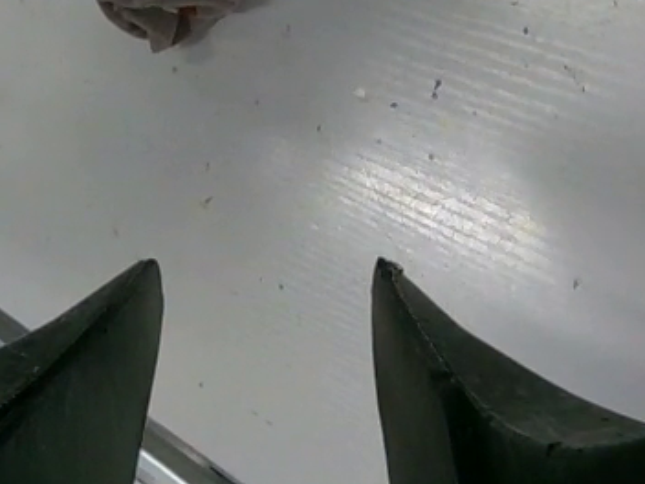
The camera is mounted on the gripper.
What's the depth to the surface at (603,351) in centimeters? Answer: 22.1 centimeters.
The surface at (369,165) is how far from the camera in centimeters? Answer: 25.2 centimeters.
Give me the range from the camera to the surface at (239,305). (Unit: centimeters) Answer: 29.5 centimeters.
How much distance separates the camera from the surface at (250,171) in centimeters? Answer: 28.1 centimeters.
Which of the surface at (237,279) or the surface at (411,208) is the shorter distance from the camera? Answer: The surface at (411,208).
